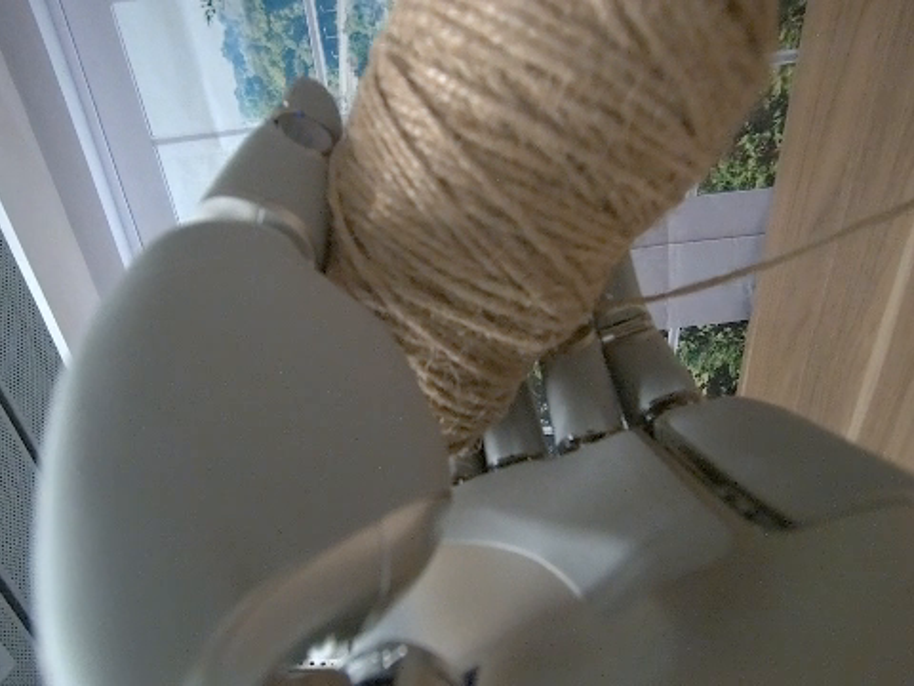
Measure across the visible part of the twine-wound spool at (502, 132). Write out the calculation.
Actual size ≈ 5.6 cm
Endpoints: (381, 33), (633, 240)
Apparent size = √((633 − 381)² + (240 − 33)²) = 326 px
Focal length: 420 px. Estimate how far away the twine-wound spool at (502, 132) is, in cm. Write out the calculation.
Depth = focal length × actual size ÷ apparent size = 420 × 5.6 ÷ 326 = 7.2 cm
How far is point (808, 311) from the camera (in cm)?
43.3
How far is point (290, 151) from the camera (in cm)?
8.6
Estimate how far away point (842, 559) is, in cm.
5.0
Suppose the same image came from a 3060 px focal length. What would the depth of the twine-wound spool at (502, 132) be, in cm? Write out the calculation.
Depth = focal length × actual size ÷ apparent size = 3060 × 5.6 ÷ 326 = 52.6 cm
